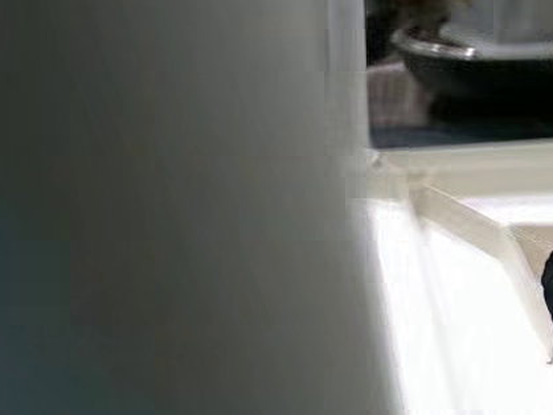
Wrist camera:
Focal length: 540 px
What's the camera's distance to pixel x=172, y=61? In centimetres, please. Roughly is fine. about 5 centimetres
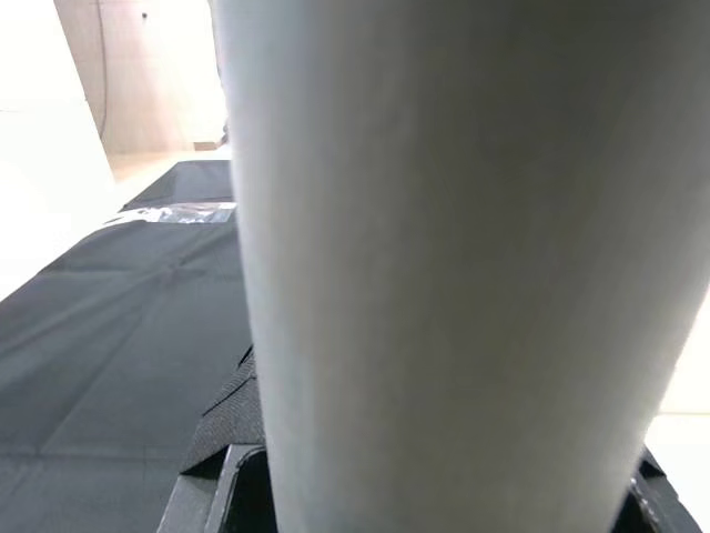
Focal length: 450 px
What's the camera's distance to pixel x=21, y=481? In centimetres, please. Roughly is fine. about 23 centimetres
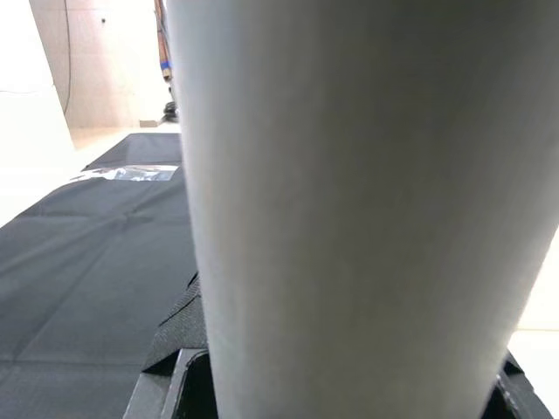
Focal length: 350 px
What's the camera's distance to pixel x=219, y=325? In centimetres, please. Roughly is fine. about 6 centimetres
